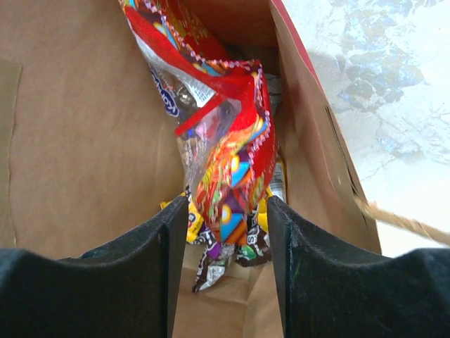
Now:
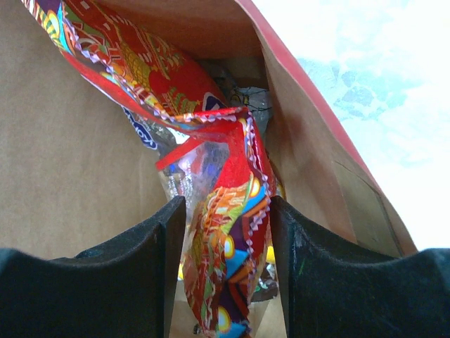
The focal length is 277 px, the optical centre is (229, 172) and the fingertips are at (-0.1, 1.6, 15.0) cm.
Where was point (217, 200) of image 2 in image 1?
[228, 139]
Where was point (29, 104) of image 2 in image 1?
[82, 58]
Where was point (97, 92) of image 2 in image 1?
[136, 56]
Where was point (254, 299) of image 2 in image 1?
[250, 264]
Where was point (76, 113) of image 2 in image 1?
[116, 73]
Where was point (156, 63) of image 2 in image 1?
[190, 30]
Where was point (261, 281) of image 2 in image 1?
[258, 247]
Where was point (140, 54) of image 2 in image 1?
[180, 20]
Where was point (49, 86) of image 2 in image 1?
[99, 45]
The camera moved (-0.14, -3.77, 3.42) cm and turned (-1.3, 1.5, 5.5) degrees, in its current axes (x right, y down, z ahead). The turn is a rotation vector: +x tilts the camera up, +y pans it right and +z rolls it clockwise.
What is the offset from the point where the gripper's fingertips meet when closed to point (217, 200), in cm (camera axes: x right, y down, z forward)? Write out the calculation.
Same point in image 1: (228, 139)
Lens distortion: small
Corrected for the turn = (228, 139) rotated by (1.3, -1.5, -5.5) degrees = (217, 133)
Disparity in y = 133 - 200 = -67 px
Pixels from centre = 133 - 172 = -39 px
Depth = (focal length · move down - pixels from centre · move ahead) / disparity = (277 · (-3.77) - (-39) · 3.42) / (-67) = (-1044.29 - (-133.38)) / (-67) = -910.91 / (-67) = 13.6 cm
Right of the camera = (x - centre x) · depth / focal length = (217 - 229) · 13.6 / 277 = -0.6 cm
Down from the camera = (y - centre y) · depth / focal length = (200 - 172) · 13.6 / 277 = 1.4 cm
Offset = (right, down, depth) - fingertips = (-0.6, 1.4, 13.6) - (-0.1, 1.6, 15.0) = (-0.5, -0.2, -1.4) cm
Between the fingers? maybe
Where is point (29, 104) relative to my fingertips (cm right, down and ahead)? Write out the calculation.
Same point in image 1: (82, 58)
Lens distortion: small
Corrected for the turn = (82, 58) rotated by (1.3, -1.5, -5.5) degrees = (60, 64)
Disparity in y = 64 - 104 = -40 px
Pixels from centre = 64 - 172 = -108 px
Depth = (focal length · move down - pixels from centre · move ahead) / disparity = (277 · (-3.77) - (-108) · 3.42) / (-40) = (-1044.29 - (-369.36)) / (-40) = -674.93 / (-40) = 16.9 cm
Right of the camera ≈ -12.5 cm
Down from the camera ≈ -4.2 cm
Offset = (right, down, depth) - fingertips = (-12.5, -4.2, 16.9) - (-0.1, 1.6, 15.0) = (-12.4, -5.8, 1.9) cm
Between the fingers? no
